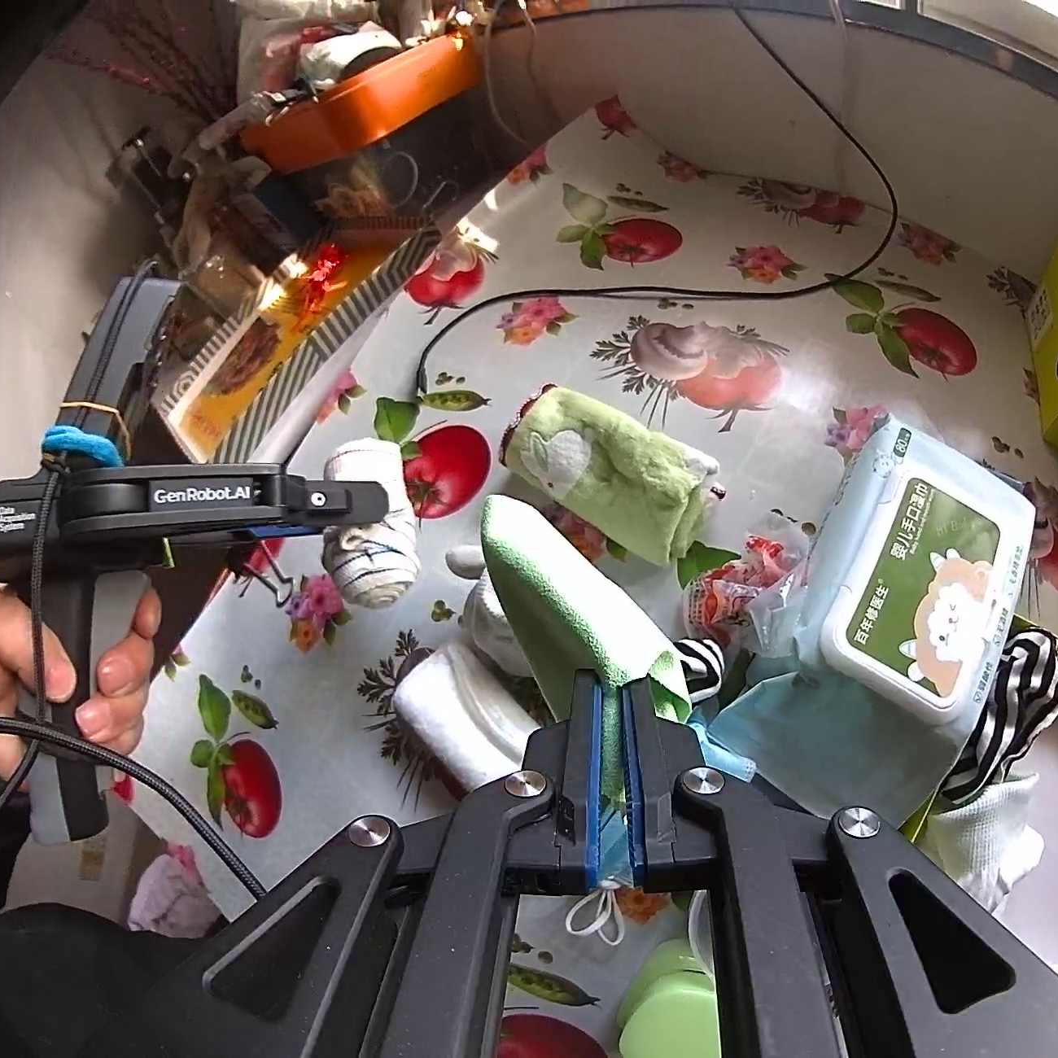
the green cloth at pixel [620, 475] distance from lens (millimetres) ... 242
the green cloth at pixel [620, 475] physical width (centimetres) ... 5
